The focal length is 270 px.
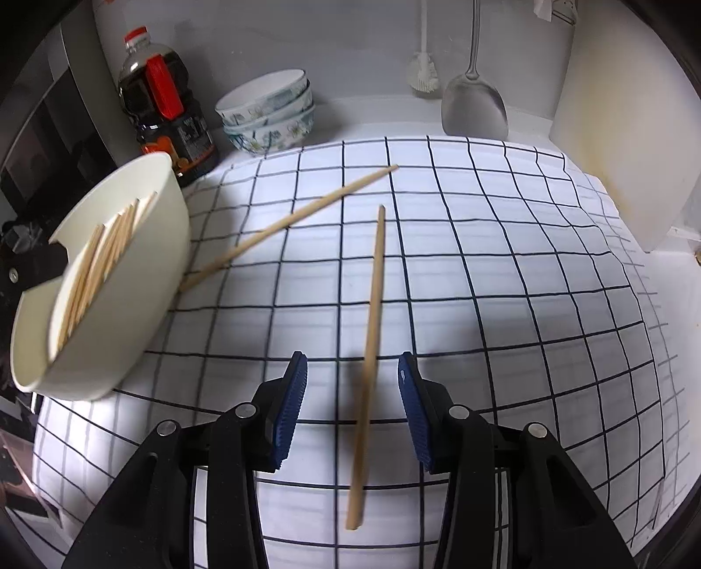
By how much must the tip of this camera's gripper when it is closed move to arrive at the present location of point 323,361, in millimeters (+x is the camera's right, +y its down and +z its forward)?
(-18, 2, 33)

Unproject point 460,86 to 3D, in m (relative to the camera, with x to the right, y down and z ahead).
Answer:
(0.131, -0.256, 0.230)

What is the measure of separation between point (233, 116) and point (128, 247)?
0.194 m

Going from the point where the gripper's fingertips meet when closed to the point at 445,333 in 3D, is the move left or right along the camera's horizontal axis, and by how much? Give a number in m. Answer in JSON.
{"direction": "right", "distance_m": 0.059}

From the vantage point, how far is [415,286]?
0.185 metres

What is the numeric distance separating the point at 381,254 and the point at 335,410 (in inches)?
4.55

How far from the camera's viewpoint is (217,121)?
0.314m

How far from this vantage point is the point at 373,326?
171 mm

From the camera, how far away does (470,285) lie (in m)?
0.181

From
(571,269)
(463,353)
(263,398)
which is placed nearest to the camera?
(263,398)

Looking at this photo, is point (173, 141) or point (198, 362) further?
point (173, 141)

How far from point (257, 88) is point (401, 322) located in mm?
337

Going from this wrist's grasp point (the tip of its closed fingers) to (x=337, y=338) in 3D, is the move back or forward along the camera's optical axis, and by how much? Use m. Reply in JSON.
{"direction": "forward", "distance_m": 0.041}

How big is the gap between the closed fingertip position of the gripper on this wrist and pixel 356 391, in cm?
2.8

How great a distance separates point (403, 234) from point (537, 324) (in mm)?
126

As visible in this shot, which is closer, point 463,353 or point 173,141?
point 463,353

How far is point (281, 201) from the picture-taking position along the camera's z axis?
24.6cm

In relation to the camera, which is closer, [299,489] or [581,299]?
[299,489]

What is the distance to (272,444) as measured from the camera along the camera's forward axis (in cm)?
6.8

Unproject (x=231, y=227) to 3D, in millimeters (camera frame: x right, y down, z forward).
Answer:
(-116, -68, 235)

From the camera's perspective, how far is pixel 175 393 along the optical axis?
153 mm

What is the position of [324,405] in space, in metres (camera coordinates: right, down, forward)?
(-0.016, 0.062, 0.148)

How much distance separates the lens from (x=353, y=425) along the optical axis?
14.1cm

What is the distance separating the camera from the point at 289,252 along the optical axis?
0.692ft

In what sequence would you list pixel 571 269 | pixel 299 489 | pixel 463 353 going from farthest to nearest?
1. pixel 571 269
2. pixel 463 353
3. pixel 299 489

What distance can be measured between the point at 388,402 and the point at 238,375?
0.097 meters

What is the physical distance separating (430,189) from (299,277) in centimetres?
15.2
